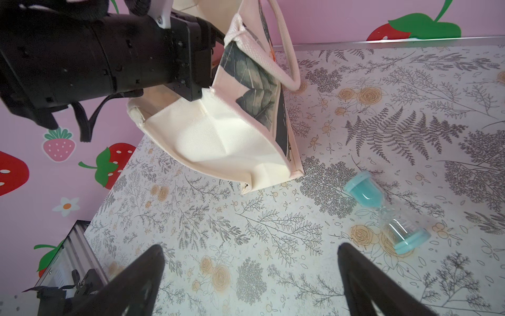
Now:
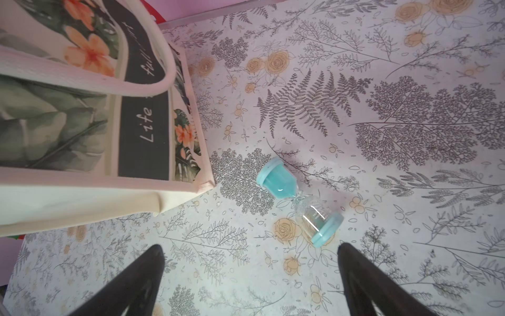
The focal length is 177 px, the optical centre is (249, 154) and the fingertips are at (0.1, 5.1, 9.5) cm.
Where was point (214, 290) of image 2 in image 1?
[283, 269]
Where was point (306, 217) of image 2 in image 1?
[392, 226]
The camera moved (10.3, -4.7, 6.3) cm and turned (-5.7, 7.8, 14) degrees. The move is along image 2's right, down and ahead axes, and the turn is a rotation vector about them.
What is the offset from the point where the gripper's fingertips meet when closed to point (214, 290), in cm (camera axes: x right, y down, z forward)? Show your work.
Match in image 1: (283, 269)
Lens distortion: small
Corrected for the turn = (283, 269) rotated by (5.7, -7.8, -14) degrees = (280, 235)
Disparity in x = 280 − 214 = 66 px
Pixels from centre = 280 − 249 = 31 px
Depth = (focal length × move right − pixels from centre × move ahead) / disparity = (177 × 10.3 − 31 × 6.3) / 66 = (1823.1 − 195.3) / 66 = 1627.8 / 66 = 24.7 cm
Right of the camera ≈ -4.9 cm
Down from the camera ≈ 17.6 cm
Offset = (right, down, depth) − fingertips = (-4.9, 17.6, 24.7) − (0.1, 5.1, 9.5) = (-5.0, 12.5, 15.2) cm
Between the fingers? no
